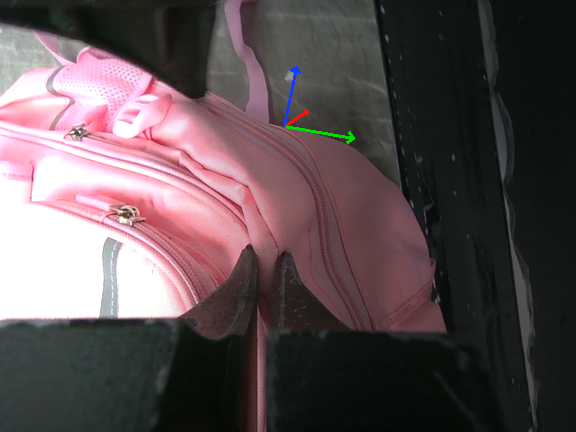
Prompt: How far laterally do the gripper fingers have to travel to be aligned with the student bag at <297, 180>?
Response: 10 mm to the right

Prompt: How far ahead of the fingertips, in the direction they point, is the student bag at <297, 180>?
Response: ~39 mm

